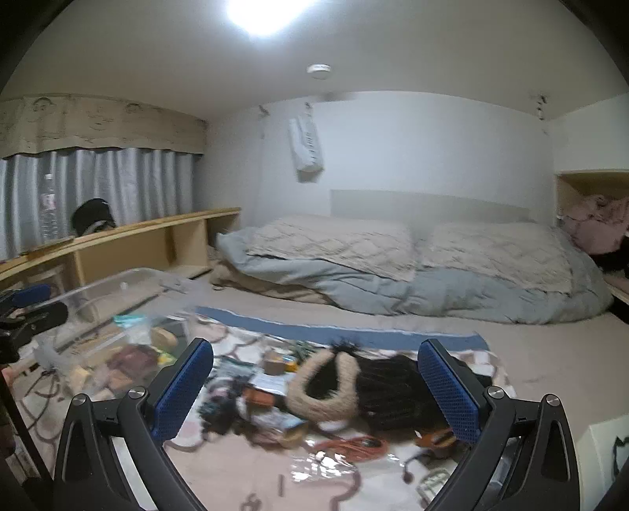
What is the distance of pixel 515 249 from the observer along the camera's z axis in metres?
0.713

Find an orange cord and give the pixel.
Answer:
(354, 446)

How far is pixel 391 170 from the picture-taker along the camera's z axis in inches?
44.41

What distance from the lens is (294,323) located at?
0.736 m

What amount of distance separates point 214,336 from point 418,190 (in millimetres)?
1117

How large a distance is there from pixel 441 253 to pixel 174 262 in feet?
4.374

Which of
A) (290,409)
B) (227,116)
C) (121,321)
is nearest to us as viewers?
(290,409)

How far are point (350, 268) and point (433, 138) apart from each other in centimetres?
84.6

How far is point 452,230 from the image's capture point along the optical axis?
88.2 cm

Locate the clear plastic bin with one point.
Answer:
[102,314]

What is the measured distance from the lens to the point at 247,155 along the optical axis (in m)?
1.300

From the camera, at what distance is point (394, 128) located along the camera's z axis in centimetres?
105.6

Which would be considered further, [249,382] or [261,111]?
[261,111]

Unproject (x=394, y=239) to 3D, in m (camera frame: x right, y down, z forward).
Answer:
(0.289, -0.116, 0.869)

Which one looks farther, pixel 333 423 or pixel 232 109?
pixel 232 109

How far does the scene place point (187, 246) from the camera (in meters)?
1.169

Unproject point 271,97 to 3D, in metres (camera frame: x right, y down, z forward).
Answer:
(-0.256, -0.976, 1.100)

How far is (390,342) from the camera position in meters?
0.586

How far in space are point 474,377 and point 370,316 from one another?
72.0 centimetres
